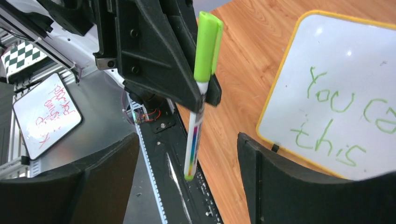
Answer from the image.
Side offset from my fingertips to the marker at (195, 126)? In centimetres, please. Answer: right by 0.5
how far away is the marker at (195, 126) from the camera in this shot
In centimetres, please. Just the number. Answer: 14.6
